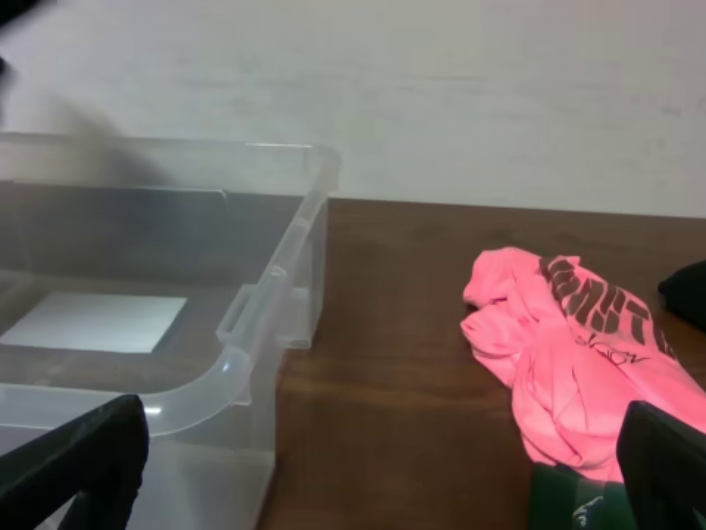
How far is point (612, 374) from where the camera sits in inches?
10.99

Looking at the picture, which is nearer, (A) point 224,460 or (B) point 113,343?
(A) point 224,460

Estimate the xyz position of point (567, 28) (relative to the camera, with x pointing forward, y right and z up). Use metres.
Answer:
(0.492, 0.229, 0.252)

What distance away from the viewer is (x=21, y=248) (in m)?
0.45

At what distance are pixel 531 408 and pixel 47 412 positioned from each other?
0.24 meters

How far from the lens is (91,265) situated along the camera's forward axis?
446mm

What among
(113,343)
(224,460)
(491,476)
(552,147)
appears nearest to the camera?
(224,460)

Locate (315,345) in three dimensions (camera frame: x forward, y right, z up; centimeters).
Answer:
(37.6, -2.9, -6.3)

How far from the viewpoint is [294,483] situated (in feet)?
0.90

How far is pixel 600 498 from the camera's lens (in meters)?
0.22

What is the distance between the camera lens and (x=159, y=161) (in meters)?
0.39

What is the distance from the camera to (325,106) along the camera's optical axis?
571mm

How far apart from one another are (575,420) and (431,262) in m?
0.24

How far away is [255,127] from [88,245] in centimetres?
24.9

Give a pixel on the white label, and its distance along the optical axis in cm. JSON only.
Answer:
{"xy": [94, 323], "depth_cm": 38.9}

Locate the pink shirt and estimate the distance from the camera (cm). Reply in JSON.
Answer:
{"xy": [578, 354], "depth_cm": 29.9}

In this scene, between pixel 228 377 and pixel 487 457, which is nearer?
pixel 228 377

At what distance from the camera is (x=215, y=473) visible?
0.639 ft

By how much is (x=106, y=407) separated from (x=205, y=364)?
27.2cm
